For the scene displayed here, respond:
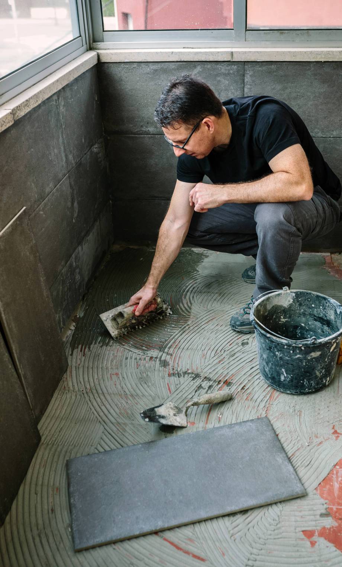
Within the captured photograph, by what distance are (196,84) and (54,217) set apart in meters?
0.86

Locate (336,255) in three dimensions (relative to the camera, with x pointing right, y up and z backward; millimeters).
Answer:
(1006, 170, -3025)

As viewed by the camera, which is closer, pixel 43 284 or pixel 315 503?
pixel 315 503

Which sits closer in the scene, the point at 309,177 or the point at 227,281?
the point at 309,177

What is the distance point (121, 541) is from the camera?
1.52 m

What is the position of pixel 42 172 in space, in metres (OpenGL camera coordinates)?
(-0.55, 0.48, -2.13)

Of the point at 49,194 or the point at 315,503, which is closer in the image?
the point at 315,503

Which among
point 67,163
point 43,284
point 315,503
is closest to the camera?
point 315,503

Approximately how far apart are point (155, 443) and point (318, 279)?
143 cm

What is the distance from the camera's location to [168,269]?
2936 millimetres

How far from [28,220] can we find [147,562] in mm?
1247

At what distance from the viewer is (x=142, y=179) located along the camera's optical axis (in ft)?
10.0

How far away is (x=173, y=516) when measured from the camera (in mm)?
1562

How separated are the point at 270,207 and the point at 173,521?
1315 mm

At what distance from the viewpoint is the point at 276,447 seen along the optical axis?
1784 mm

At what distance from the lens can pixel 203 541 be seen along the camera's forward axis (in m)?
1.52

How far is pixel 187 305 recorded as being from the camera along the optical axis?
2613mm

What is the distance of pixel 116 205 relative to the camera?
10.4ft

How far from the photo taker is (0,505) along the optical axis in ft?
5.11

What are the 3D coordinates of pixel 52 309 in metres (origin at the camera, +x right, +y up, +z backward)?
(-0.49, -0.11, -2.06)

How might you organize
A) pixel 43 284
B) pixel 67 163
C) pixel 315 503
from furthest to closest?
pixel 67 163, pixel 43 284, pixel 315 503

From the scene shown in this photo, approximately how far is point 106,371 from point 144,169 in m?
1.37

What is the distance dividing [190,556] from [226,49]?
2416 millimetres
